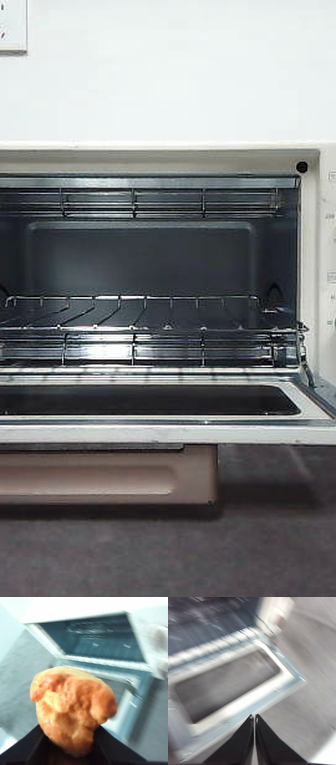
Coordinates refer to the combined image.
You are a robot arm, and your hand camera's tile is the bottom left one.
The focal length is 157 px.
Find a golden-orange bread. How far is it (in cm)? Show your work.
Pixel: (71, 707)
Edges: (32, 681), (98, 726)
Apparent size = √((98 − 32)² + (726 − 681)²) = 80 px
Actual size ≈ 4.4 cm
Distance = focal length × actual size / apparent size = 157 × 4.4 / 80 = 8.6 cm
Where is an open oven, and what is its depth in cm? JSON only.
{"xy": [100, 639], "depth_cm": 47.9}
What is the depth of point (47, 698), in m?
0.083
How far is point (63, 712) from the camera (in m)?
0.078
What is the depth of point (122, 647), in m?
0.426
